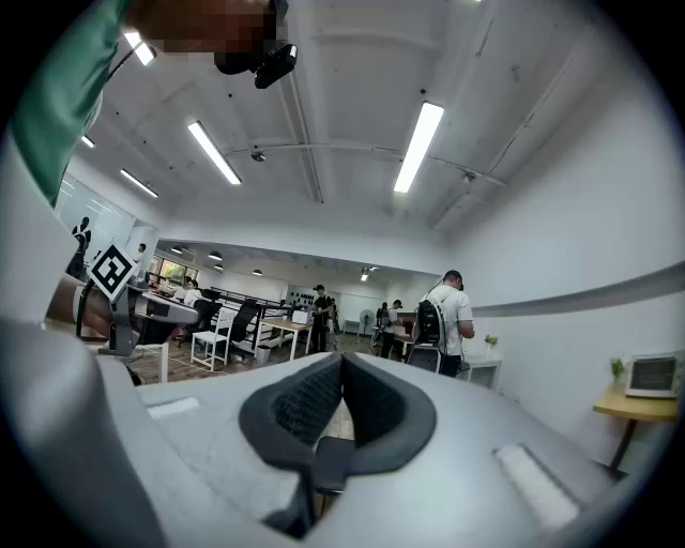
lens-to-point at 422,136 distance: 1.2 m
extra camera distance the point at 199,218 compared to the point at 470,153: 2.0 m
camera depth of the point at 314,172: 2.6 m
the point at 209,371 distance to camera: 1.6 m
the point at 334,167 camera range: 2.5 m
the point at 329,289 camera depth: 6.3 m
spatial distance the point at 422,136 to the point at 209,371: 3.7 m
